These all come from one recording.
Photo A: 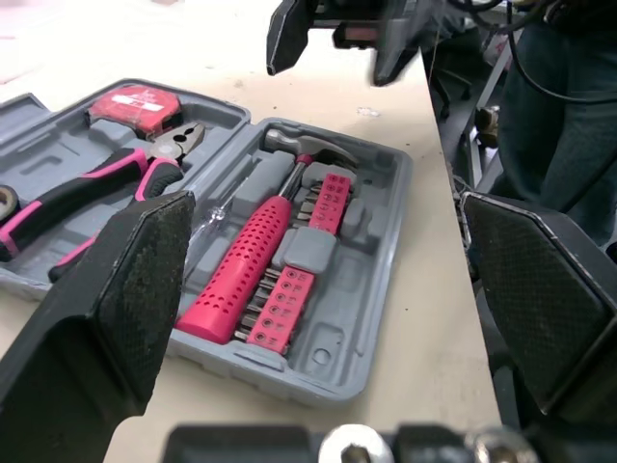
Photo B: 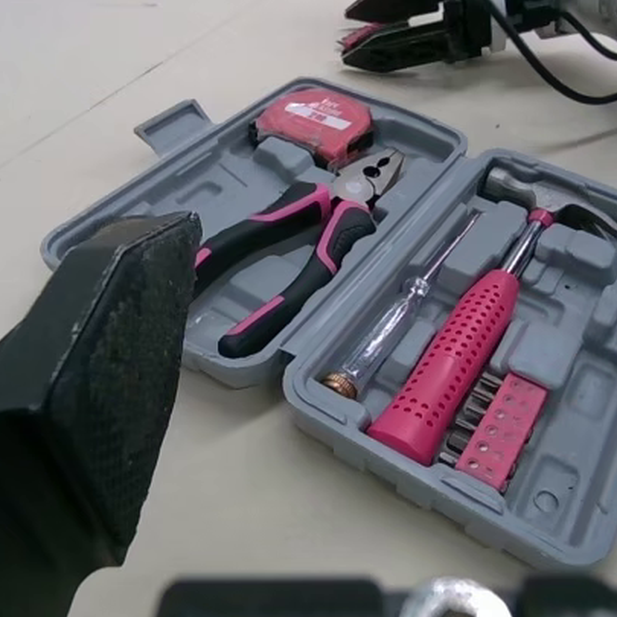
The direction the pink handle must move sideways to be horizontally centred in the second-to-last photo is right.
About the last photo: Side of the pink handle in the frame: right.
